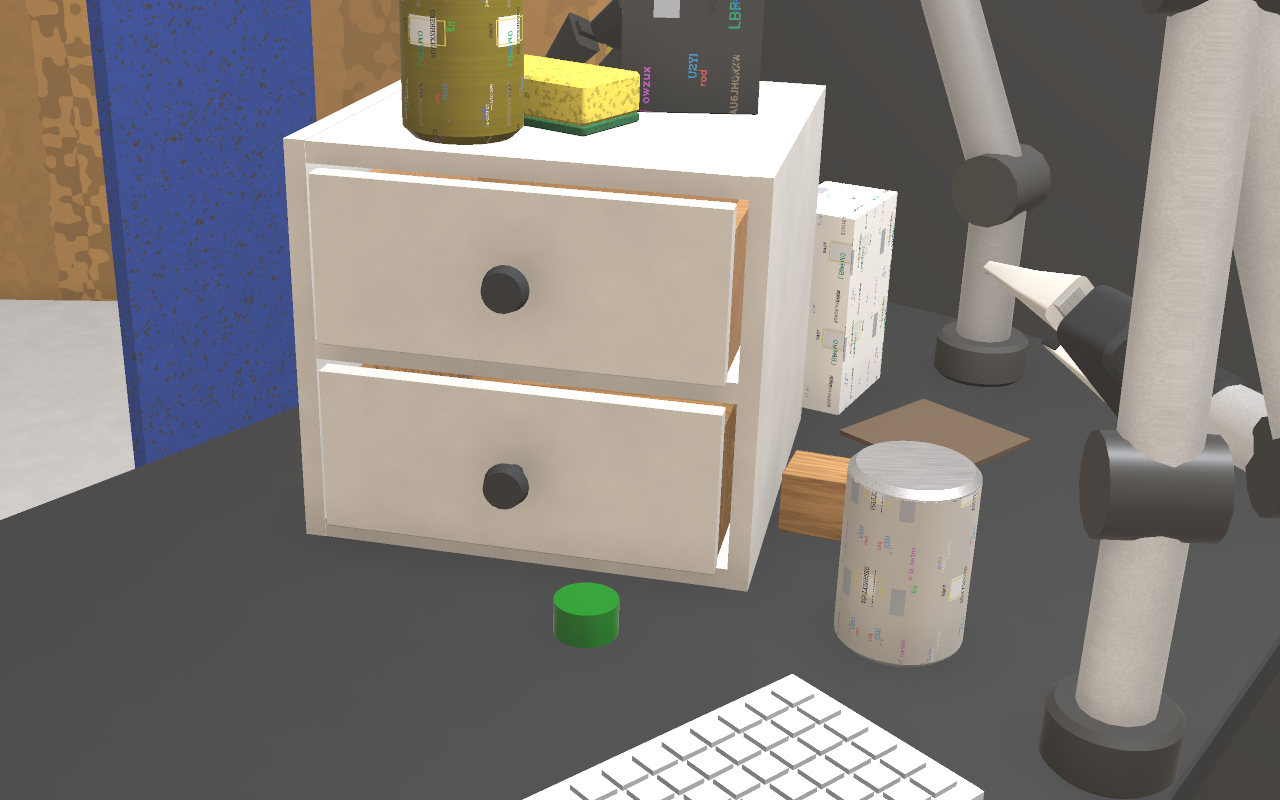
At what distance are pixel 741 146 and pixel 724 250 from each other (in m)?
0.093

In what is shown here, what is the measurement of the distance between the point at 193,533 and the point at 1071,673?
54.7 cm

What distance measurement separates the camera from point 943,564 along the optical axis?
83.4cm

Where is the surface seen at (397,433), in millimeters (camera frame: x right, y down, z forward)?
(-148, 20, 933)

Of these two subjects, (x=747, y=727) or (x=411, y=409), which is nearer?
(x=747, y=727)

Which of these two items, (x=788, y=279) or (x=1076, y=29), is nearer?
(x=788, y=279)

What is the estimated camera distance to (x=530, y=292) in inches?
34.66

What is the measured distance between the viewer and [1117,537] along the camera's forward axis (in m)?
0.714

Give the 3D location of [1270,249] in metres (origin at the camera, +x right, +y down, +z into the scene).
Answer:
(0.289, -0.069, 0.702)

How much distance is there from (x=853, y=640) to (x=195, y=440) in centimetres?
249.2

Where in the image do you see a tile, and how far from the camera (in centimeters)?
(937, 431), 116.4 centimeters

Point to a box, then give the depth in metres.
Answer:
[847, 294], 1.159 metres

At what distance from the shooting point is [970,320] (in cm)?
126.0

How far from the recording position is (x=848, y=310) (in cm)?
116.6

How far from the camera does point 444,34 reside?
86.1cm

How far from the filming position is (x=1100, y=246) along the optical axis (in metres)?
1.407

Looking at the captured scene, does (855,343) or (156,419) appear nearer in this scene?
(855,343)

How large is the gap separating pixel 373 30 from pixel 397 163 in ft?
10.076

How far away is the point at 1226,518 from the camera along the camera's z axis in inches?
27.58
